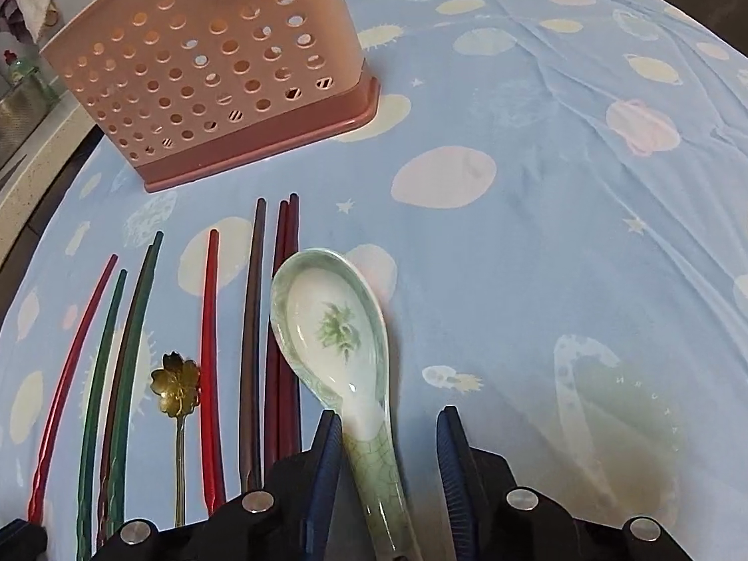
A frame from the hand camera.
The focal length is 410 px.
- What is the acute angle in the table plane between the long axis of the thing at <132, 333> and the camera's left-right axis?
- 88 deg.
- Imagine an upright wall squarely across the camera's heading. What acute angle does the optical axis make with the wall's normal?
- 51 deg.
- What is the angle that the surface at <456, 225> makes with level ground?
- 0 deg.
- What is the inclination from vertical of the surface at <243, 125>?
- 6 deg.
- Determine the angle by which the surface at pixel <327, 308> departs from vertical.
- 68 deg.
